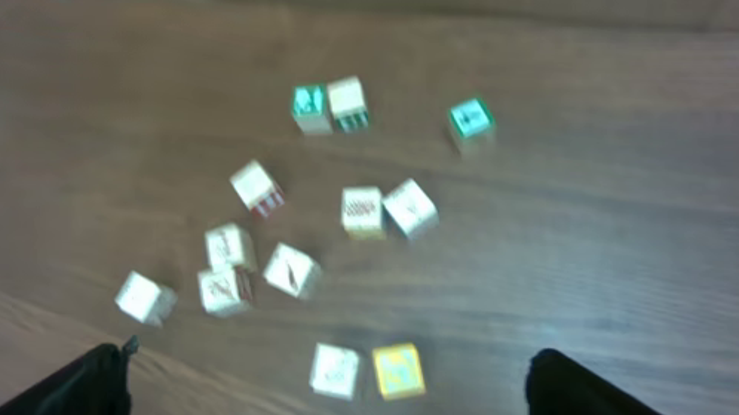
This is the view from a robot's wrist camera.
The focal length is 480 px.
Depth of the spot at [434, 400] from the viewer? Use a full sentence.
In camera coordinates, the spot at [434, 400] has a depth of 35.2cm.

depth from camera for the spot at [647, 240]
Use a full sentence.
The distance from the camera to the spot at [647, 240] is 36.0cm.

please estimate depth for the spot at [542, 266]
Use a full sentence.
In camera coordinates, the spot at [542, 266] has a depth of 36.9cm.

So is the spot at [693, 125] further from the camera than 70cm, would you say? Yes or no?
No

